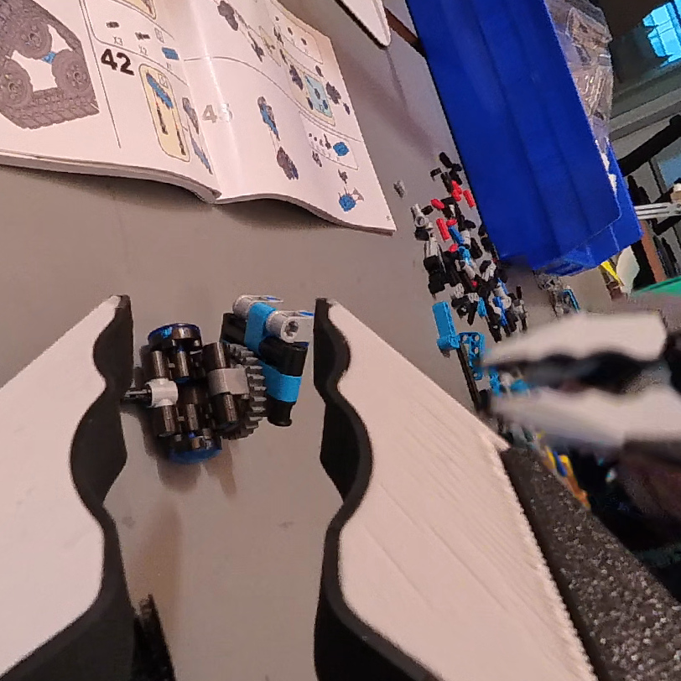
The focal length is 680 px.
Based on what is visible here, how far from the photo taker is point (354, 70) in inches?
17.86

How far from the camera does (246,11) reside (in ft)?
0.982

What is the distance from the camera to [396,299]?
0.391m

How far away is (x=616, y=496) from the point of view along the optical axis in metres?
0.471

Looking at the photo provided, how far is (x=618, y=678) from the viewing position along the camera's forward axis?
69 mm

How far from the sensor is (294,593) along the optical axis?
0.224 m

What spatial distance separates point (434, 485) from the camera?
0.090 m

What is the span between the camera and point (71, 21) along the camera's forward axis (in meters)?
0.200

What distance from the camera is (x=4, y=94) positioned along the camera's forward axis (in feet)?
0.569
